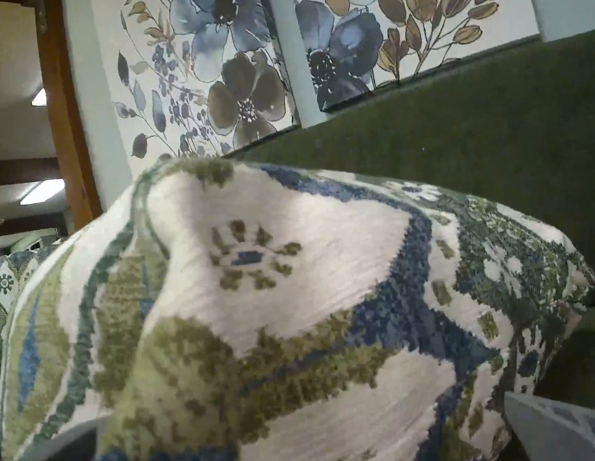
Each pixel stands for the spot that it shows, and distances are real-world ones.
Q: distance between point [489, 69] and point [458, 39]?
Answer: Straight line: 0.376 m.
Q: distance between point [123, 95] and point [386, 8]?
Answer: Straight line: 1.107 m.
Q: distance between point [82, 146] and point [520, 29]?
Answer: Straight line: 1.832 m.
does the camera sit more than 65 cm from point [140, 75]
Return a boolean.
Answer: true
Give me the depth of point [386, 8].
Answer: It's about 1.052 m away.
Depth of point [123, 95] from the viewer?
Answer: Roughly 1.676 m from the viewpoint.
